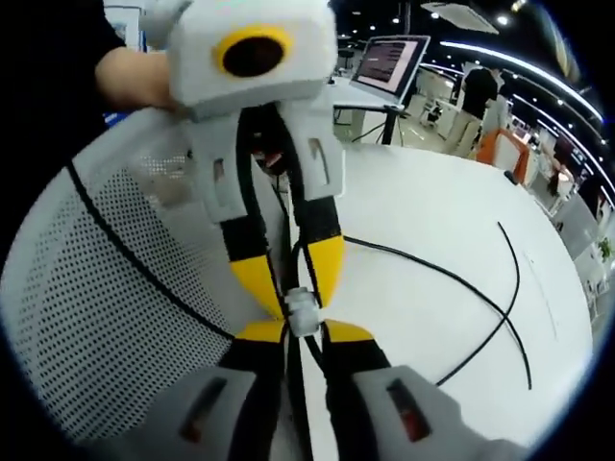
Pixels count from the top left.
<question>the depth at the gland at pixel [303, 311]?</question>
<answer>Roughly 4.3 inches</answer>
<question>Tell me the width of the gland at pixel [303, 311] in the real world.</question>
<answer>Roughly 0.7 inches</answer>
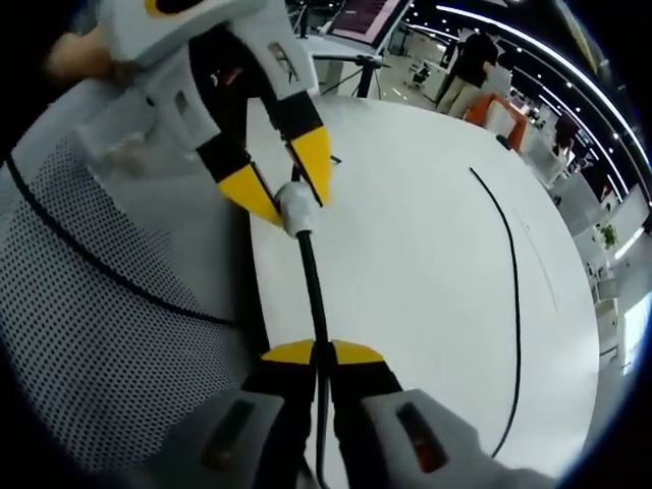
<question>the depth at the gland at pixel [297, 209]?</question>
<answer>Roughly 4.3 inches</answer>
